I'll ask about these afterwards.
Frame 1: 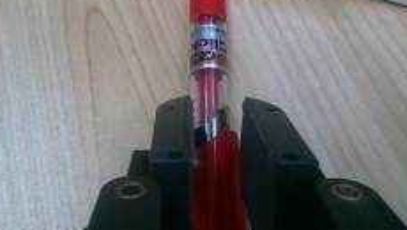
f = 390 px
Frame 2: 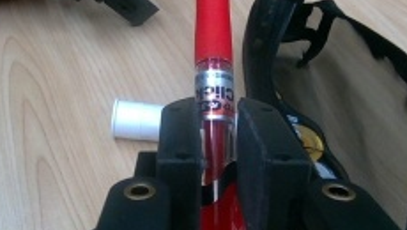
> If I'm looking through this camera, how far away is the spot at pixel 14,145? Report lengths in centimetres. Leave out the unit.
24.1
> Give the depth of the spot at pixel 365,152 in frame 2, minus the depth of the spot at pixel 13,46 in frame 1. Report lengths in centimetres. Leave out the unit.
15.5
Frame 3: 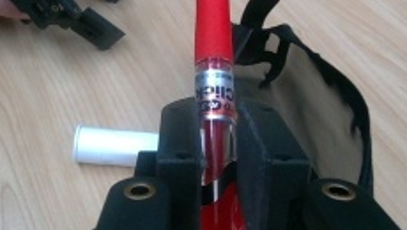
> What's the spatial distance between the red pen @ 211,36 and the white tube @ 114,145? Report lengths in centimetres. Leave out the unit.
13.0
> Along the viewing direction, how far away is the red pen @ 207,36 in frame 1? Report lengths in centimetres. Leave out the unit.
10.3
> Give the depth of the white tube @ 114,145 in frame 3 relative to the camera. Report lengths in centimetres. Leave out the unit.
25.0
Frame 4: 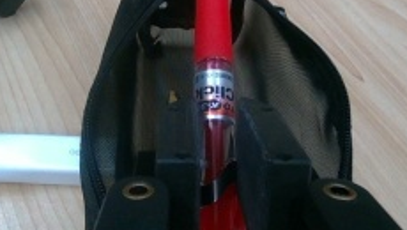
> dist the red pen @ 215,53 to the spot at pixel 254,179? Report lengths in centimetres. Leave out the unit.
6.6
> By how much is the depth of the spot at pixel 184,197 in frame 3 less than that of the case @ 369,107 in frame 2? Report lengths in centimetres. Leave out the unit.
22.4
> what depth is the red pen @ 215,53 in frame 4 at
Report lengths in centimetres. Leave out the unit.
14.1
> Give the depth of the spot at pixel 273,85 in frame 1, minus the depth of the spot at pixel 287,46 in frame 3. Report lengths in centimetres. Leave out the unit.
-16.4
